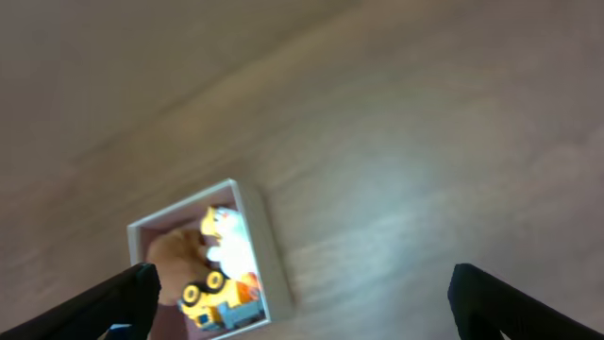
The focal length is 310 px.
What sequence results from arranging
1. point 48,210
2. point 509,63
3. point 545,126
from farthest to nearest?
point 48,210, point 509,63, point 545,126

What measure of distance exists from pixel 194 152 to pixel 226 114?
0.311 feet

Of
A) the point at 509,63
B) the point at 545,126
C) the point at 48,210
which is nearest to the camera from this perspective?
the point at 545,126

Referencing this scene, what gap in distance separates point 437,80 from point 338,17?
0.718ft

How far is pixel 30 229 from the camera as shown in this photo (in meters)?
0.683

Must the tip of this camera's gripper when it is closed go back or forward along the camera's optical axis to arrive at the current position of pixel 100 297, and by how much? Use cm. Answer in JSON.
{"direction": "back", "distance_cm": 2.5}

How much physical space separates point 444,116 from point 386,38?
0.171 m

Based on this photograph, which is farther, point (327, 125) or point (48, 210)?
point (48, 210)

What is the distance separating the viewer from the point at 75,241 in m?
0.628

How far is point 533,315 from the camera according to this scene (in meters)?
0.061

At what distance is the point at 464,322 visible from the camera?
0.281 ft

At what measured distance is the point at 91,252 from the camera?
1.986 feet

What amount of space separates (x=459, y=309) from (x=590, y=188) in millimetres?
413

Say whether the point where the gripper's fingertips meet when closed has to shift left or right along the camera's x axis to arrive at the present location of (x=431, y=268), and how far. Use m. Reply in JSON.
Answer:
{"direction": "right", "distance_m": 0.175}

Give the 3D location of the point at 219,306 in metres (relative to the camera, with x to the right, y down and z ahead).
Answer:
(-0.110, 0.189, 0.419)

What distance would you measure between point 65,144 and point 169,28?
371 millimetres

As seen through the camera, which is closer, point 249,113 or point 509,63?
point 509,63

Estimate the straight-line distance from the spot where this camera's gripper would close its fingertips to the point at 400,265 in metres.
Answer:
0.362

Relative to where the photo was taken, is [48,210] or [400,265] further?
[48,210]

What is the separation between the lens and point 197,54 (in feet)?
1.792

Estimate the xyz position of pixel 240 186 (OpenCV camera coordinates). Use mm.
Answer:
(-87, 26, 450)

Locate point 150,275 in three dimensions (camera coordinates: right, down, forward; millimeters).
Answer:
(-45, 32, 92)

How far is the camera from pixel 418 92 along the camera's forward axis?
1.540 ft

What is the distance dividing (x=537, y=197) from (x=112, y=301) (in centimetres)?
46.4

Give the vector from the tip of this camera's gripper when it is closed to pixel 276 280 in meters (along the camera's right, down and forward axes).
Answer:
(-0.031, 0.122, 0.337)

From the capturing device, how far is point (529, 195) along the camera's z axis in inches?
15.17

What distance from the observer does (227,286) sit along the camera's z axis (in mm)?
422
